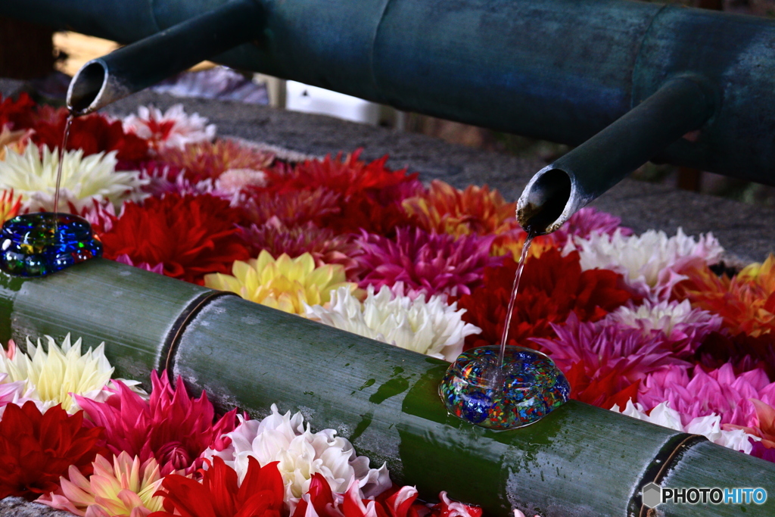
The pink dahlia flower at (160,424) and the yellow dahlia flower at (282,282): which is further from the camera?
the yellow dahlia flower
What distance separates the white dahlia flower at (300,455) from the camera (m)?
about 0.760 meters
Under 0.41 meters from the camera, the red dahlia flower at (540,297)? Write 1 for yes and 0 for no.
0
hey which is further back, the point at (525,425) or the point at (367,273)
the point at (367,273)
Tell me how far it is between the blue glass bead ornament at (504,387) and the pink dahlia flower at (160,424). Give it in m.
about 0.235 meters
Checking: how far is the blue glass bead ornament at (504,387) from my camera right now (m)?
about 0.754 meters
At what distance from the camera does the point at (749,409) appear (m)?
about 0.816 meters
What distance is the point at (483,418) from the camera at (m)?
about 0.755 meters
